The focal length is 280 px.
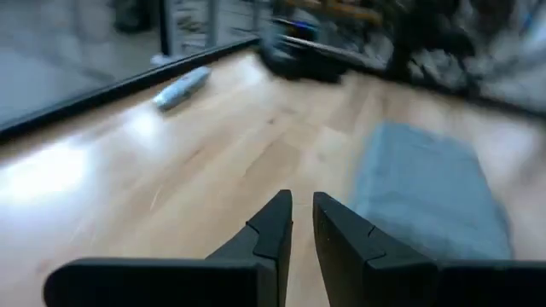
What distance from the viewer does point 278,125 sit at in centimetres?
40.5

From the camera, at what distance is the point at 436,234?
7.99 inches

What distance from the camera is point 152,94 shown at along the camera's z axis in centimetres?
42.8

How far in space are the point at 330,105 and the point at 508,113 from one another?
0.43 meters

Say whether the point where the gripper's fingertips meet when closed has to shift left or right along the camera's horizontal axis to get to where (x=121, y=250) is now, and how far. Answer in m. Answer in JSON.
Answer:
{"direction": "left", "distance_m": 0.129}

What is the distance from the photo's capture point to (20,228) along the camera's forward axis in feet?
0.70

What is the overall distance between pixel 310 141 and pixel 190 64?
30.5 cm

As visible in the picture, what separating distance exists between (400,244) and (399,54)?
2.174ft

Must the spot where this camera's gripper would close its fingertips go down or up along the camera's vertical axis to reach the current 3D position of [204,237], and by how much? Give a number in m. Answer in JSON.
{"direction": "down", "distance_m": 0.049}

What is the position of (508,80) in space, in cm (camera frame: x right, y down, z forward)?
(52.0, -17.0, 61.0)

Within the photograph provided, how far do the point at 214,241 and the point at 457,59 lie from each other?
0.65 metres

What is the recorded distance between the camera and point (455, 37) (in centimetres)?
56.8

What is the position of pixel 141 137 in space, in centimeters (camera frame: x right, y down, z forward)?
(-16.3, -2.3, 33.4)

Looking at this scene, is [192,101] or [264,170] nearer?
[264,170]

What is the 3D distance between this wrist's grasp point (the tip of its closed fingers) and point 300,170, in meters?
0.22

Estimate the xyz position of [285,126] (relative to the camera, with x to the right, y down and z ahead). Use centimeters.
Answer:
(1.5, -4.4, 40.8)

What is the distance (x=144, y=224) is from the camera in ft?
0.77

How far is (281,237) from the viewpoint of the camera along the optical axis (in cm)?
6.9

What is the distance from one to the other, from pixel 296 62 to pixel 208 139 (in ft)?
1.05

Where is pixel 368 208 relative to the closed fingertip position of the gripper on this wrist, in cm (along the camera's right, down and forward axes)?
(6.4, 2.2, 10.8)

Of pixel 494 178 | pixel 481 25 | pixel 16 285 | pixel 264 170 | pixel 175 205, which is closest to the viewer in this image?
pixel 16 285

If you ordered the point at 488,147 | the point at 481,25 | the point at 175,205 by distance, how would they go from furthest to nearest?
1. the point at 481,25
2. the point at 488,147
3. the point at 175,205

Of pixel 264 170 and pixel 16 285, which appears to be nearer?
pixel 16 285

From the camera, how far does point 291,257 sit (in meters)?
0.23

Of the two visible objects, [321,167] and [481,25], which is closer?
[321,167]

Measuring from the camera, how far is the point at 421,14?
1.628 ft

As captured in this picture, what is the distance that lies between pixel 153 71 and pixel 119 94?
0.09 metres
